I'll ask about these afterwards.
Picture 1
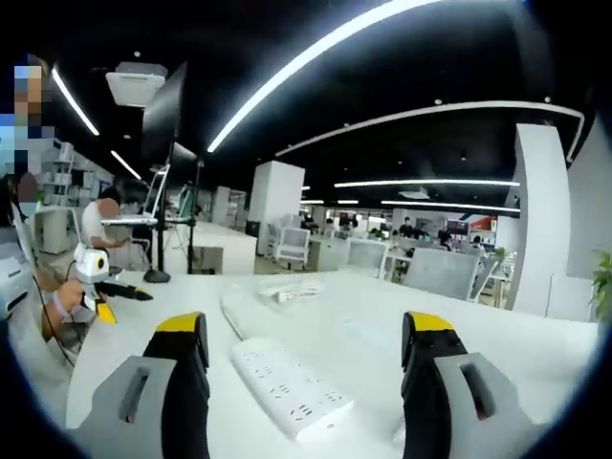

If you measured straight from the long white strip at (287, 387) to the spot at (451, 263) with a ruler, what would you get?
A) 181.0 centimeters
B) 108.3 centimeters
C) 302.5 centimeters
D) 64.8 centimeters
B

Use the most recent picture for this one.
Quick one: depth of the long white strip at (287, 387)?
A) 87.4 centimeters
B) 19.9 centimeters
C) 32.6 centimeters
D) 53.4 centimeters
B

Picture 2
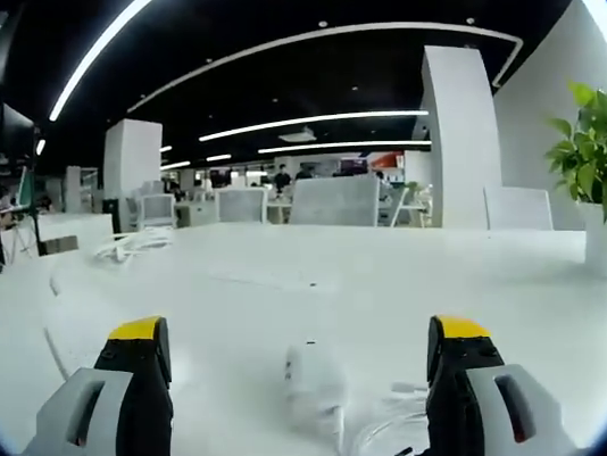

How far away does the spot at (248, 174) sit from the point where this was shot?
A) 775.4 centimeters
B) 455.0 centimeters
B

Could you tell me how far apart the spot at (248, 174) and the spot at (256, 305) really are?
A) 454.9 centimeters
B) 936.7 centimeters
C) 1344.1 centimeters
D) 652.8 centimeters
A

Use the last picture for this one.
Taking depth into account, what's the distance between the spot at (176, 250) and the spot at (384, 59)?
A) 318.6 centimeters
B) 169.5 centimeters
A

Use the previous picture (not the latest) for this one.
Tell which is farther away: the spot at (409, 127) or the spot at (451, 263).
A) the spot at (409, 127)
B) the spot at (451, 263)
A

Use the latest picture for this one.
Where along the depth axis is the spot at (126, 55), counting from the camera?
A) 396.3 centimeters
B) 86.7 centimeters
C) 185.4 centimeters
C

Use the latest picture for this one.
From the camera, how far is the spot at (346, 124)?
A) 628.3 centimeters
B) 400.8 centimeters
B

